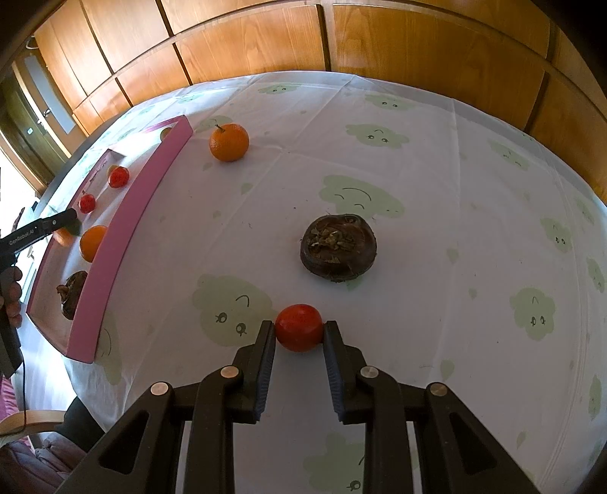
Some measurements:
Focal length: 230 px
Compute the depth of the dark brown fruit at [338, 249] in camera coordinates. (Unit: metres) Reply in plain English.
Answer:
Measured from the camera, the dark brown fruit at [338, 249] is 0.128 m away.
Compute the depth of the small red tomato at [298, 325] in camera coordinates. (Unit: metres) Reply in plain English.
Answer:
Measured from the camera, the small red tomato at [298, 325] is 0.115 m away.
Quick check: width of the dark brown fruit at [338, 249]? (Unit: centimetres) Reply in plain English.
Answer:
The dark brown fruit at [338, 249] has a width of 4.5 cm.
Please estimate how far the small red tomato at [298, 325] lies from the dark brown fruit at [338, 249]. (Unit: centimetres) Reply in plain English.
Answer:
In the real scene, the small red tomato at [298, 325] and the dark brown fruit at [338, 249] are separated by 4.6 cm, point to point.
